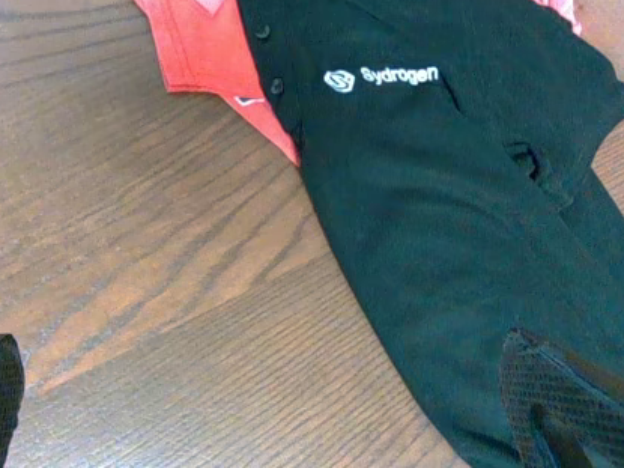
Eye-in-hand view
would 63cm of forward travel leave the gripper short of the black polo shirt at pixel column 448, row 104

no

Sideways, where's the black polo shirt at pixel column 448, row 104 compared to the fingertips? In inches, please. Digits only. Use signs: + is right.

5.5

